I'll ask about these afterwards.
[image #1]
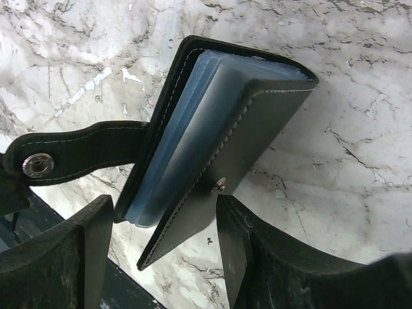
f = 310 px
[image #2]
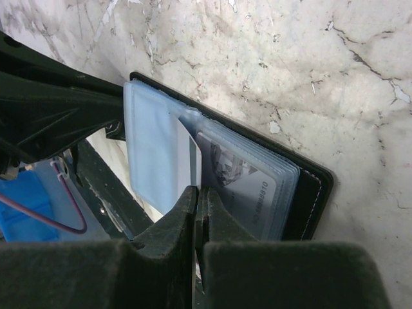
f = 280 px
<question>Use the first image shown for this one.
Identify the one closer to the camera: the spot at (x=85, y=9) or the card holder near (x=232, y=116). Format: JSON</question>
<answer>{"answer": "card holder near (x=232, y=116)"}</answer>
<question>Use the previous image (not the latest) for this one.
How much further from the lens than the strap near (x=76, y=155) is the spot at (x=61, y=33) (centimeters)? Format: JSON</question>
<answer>{"answer_cm": 14.2}</answer>
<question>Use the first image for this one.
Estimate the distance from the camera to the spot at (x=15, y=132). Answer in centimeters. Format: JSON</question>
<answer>{"answer_cm": 32.5}</answer>
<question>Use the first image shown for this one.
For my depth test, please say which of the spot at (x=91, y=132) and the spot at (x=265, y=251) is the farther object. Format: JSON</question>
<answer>{"answer": "spot at (x=91, y=132)"}</answer>
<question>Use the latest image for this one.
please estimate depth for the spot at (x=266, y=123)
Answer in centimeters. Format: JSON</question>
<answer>{"answer_cm": 12.6}</answer>
